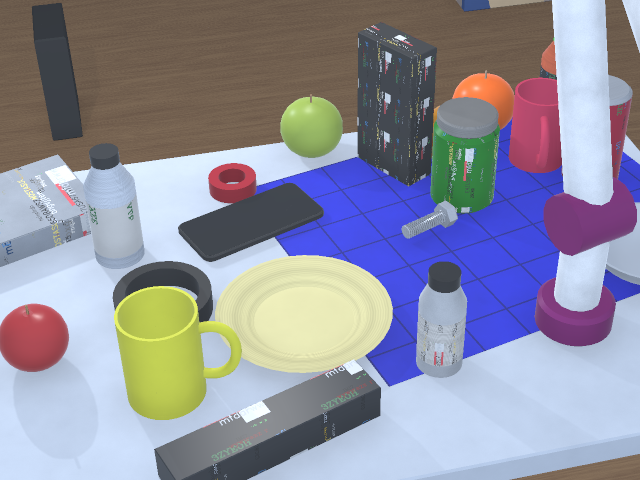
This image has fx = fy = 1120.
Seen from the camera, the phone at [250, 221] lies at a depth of 1.26 m.
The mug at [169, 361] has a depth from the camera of 0.99 m.
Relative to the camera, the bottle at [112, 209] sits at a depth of 1.17 m.
